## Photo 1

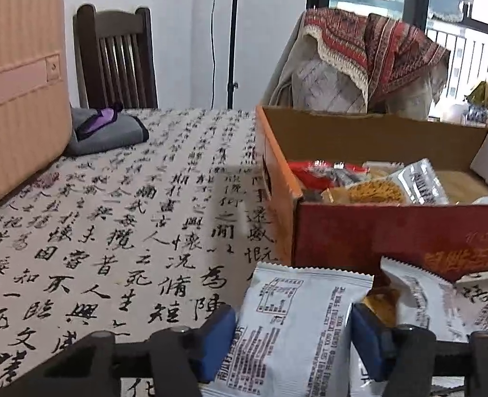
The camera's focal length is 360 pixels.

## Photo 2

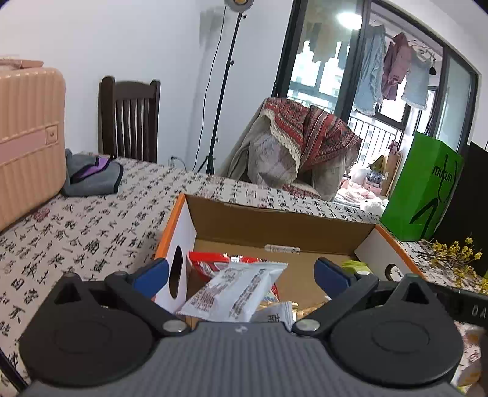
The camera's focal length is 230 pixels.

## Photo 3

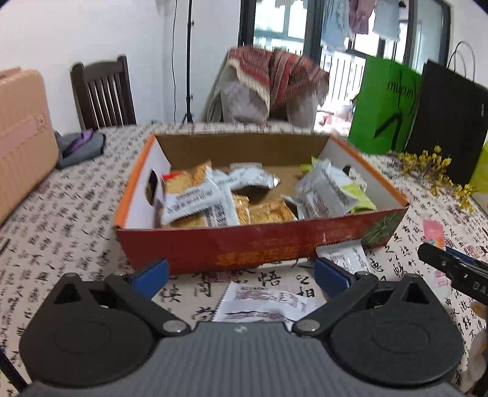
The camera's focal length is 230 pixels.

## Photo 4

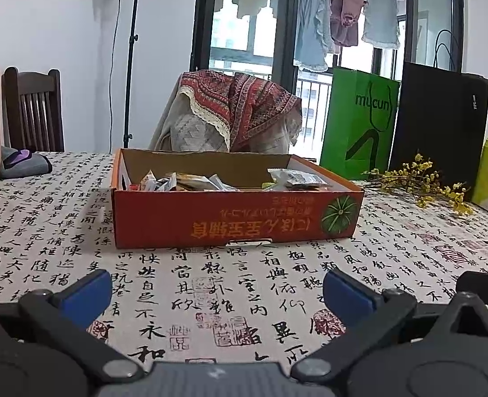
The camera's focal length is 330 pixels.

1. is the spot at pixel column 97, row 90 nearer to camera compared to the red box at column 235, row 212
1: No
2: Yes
1
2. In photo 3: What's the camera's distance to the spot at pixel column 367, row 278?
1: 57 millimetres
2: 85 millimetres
2
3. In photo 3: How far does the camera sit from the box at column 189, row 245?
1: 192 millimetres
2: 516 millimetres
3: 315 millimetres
1
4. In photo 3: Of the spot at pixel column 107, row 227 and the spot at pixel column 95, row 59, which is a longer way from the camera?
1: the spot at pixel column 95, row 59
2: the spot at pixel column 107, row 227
1
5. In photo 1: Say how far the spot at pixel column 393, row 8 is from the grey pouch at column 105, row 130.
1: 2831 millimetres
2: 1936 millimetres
1
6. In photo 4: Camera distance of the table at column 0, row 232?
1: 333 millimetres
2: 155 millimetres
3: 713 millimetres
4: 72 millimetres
1
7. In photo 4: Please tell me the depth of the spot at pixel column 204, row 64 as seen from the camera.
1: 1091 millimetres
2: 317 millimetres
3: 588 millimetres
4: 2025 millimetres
4
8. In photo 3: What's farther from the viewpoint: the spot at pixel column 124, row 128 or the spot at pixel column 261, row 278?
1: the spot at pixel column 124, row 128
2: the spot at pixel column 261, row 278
1
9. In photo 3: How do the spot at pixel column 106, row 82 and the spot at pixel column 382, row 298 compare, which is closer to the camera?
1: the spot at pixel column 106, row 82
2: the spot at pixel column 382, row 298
2
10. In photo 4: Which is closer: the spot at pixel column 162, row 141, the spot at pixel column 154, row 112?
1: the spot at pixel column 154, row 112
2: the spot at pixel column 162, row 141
2
